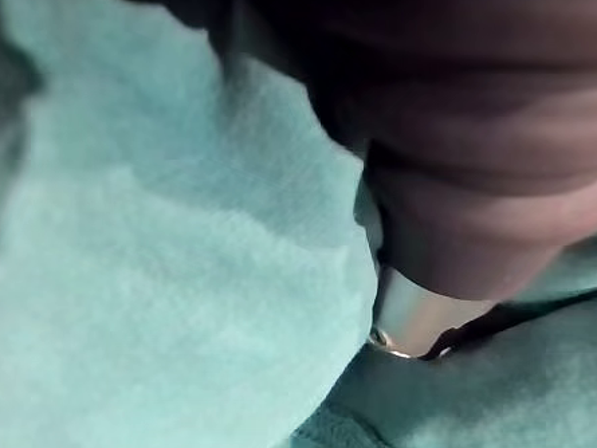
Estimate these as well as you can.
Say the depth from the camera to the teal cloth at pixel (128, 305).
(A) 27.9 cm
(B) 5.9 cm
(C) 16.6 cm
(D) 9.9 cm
B
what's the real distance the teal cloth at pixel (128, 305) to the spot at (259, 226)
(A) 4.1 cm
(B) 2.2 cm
B
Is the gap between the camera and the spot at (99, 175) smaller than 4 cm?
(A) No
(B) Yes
A
